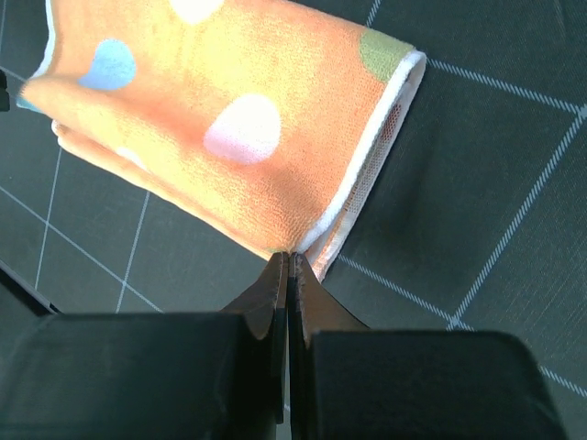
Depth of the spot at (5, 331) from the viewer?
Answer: 36.8 centimeters
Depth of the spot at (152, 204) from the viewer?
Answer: 26.0 centimeters
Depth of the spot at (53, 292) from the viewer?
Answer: 32.8 centimeters
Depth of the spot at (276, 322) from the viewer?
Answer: 8.0 centimeters
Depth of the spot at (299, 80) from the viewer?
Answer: 16.8 centimeters
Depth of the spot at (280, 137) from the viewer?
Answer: 17.2 centimeters
